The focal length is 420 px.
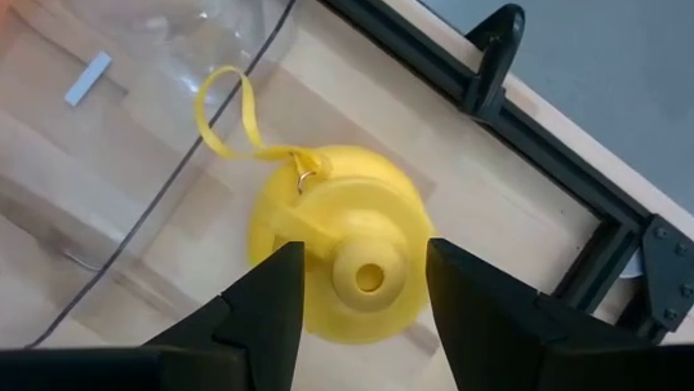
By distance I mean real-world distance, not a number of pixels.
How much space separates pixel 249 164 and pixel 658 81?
144.4 centimetres

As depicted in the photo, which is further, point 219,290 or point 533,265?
point 533,265

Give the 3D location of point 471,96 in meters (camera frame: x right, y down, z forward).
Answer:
(0.081, -0.065, 0.277)

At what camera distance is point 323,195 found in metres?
0.118

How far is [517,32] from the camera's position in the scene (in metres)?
0.262

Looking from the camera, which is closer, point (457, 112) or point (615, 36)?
point (457, 112)

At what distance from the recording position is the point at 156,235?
27.8 cm

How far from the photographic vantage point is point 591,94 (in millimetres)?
1252

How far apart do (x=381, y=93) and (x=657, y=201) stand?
0.216 meters

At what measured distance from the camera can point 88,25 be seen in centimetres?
26.9

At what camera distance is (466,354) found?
8.4cm

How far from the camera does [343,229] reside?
115 mm

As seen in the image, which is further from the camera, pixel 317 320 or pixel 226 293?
pixel 317 320

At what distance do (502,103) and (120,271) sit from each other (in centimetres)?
27.8

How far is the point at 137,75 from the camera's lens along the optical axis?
0.273 meters

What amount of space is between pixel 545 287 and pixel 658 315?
7.5 cm

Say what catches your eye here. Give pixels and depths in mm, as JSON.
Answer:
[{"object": "black frame rail", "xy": [529, 156], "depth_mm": 300}]

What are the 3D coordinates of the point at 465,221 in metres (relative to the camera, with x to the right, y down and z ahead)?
(0.084, 0.018, 0.303)
